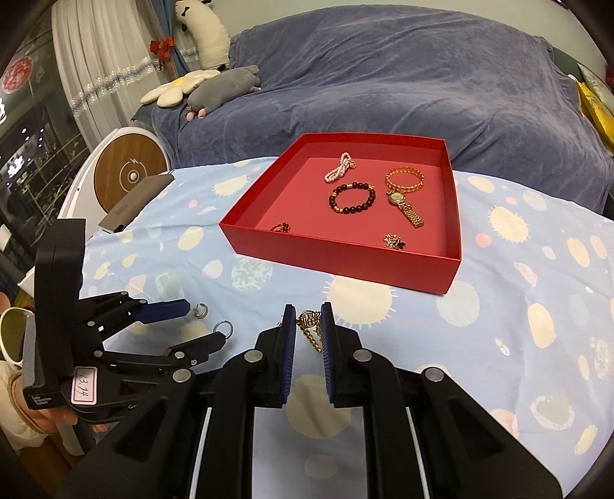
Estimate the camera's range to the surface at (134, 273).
11.6 inches

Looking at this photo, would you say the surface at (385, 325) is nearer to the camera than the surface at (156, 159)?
Yes

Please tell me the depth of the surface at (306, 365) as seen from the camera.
6.9 inches

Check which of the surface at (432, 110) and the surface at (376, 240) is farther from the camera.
The surface at (432, 110)

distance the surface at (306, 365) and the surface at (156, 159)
50.4 inches

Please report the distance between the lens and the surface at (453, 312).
7.0 inches

